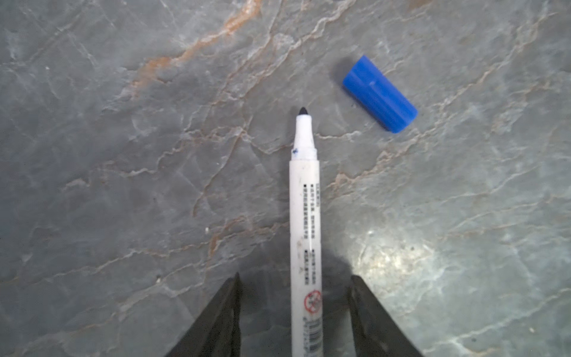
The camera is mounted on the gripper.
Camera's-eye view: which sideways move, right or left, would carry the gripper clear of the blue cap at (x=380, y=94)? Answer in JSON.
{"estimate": "left"}
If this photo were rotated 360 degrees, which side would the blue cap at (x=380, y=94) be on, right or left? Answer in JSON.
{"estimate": "right"}
